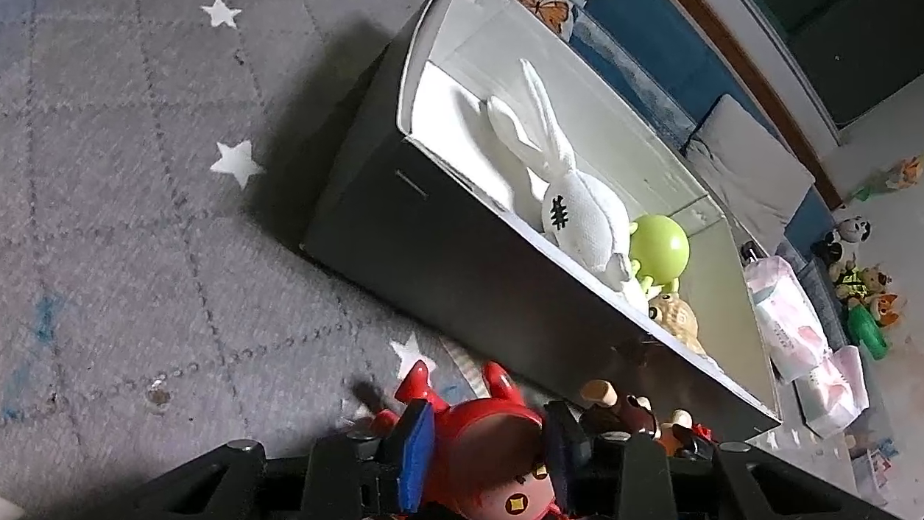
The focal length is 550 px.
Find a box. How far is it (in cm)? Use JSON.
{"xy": [429, 213], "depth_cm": 17.6}
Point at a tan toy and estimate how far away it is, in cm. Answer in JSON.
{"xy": [670, 309], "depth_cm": 32.3}
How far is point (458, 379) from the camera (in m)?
0.226
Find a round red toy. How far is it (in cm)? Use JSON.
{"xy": [486, 472], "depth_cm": 14.6}
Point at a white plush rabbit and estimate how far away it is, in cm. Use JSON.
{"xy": [584, 216], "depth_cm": 28.6}
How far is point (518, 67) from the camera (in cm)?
32.6
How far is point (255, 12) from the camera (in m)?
0.246
